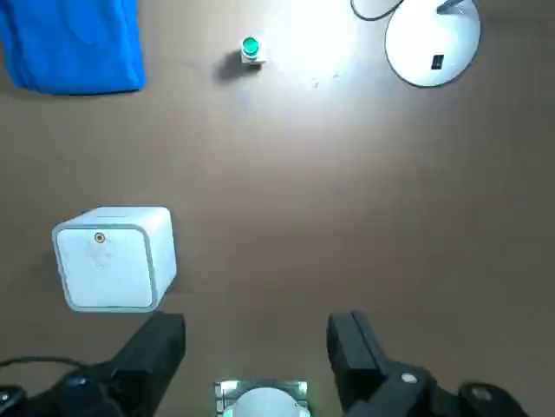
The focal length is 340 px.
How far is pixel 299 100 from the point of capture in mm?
546

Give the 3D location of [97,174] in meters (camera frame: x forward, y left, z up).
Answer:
(0.590, 0.323, 0.067)

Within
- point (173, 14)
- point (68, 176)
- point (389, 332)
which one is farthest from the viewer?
point (389, 332)

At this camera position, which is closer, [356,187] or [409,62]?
[409,62]

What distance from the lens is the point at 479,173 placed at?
0.573m

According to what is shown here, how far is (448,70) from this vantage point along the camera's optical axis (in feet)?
1.694

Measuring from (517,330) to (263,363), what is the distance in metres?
0.515

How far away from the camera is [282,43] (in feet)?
1.709

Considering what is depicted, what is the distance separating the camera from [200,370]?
2.321 ft

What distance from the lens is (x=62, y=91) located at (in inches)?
21.03

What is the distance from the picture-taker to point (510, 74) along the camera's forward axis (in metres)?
0.526

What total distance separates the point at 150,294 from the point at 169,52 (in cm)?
38.1

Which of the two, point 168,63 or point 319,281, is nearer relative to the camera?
point 168,63

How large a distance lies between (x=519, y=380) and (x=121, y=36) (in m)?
0.979

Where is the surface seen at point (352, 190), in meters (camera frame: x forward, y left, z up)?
(0.587, -0.126, 0.037)

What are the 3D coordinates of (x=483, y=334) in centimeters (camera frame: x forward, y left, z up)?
(66.5, -40.7, -24.4)

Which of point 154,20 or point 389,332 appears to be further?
point 389,332

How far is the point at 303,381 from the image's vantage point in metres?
0.711

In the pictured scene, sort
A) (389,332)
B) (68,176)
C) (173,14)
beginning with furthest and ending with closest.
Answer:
(389,332), (68,176), (173,14)

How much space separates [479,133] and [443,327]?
0.376 metres

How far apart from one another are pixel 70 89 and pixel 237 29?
0.924 feet

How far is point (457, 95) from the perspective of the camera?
0.537m

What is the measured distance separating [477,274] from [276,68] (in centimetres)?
52.1
